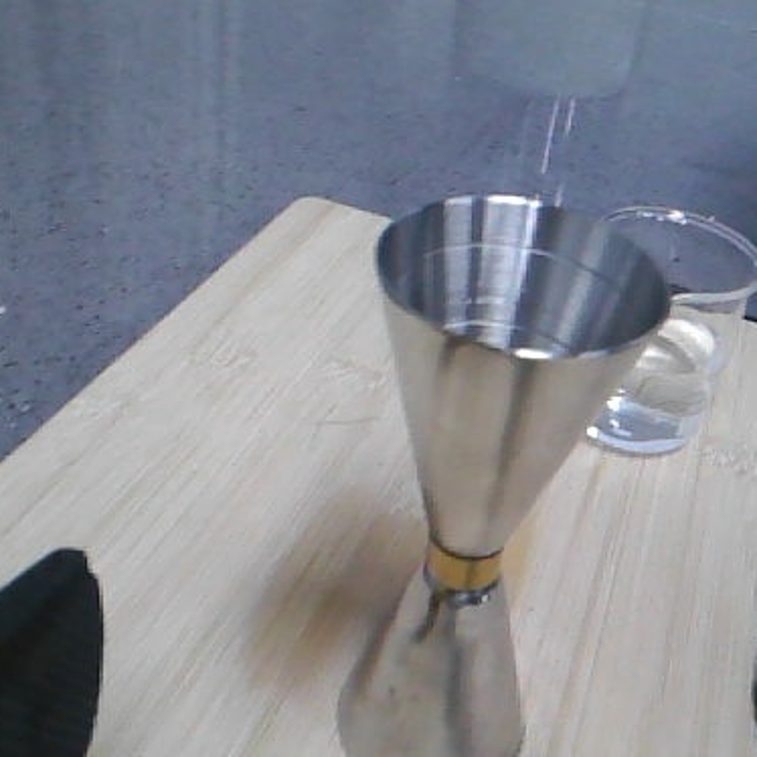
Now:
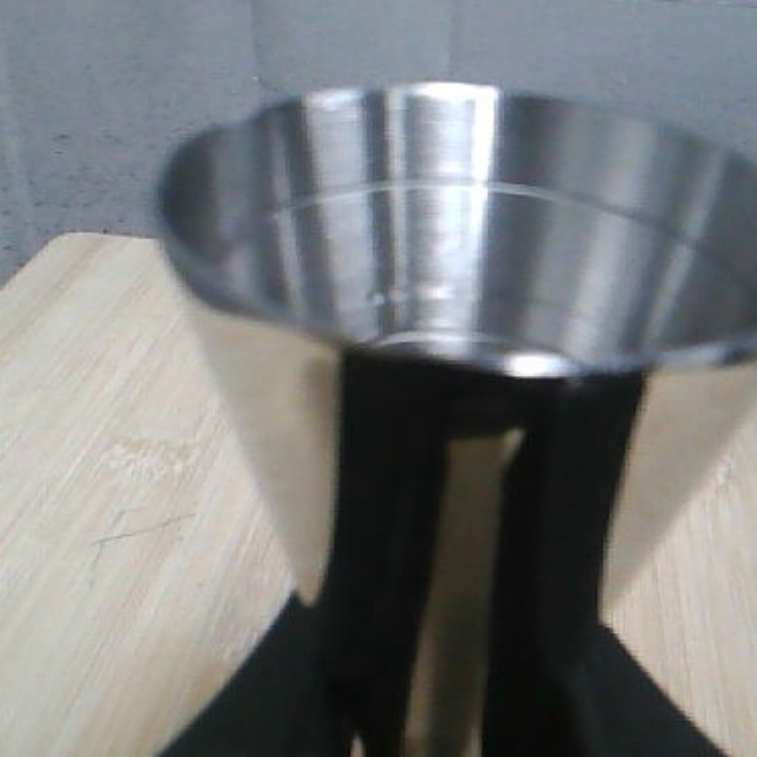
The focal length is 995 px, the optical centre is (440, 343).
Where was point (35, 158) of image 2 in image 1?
[278, 124]
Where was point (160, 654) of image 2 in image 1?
[352, 500]
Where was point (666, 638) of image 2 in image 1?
[686, 565]
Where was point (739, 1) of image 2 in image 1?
out of view
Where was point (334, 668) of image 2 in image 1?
on the gripper
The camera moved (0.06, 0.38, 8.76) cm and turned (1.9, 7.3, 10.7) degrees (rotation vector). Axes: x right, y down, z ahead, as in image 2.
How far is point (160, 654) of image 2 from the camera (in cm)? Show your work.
In image 1: (352, 500)
Lens distortion: small
With the camera's turn undone = (352, 500) rotated by (-1.9, -7.3, -10.7) degrees = (257, 563)
Disparity in x = 257 − 160 = 97 px
Pixels from centre = 257 − 440 = -183 px
Depth = (focal length × move right − pixels from centre × move ahead) / disparity = (995 × 0.06 − (-183) × 8.76) / 97 = (59.7 − (-1603.08)) / 97 = 1662.78 / 97 = 17.1 cm
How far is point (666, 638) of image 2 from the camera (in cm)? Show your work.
In image 1: (686, 565)
Lens distortion: small
With the camera's turn undone = (686, 565) rotated by (-1.9, -7.3, -10.7) degrees = (596, 557)
Disparity in y = 557 − 638 = -81 px
Pixels from centre = 557 − 343 = 214 px
Depth = (focal length × move down − pixels from centre × move ahead) / disparity = (995 × 0.38 − 214 × 8.76) / (-81) = (378.1 − 1874.64) / (-81) = -1496.54 / (-81) = 18.5 cm
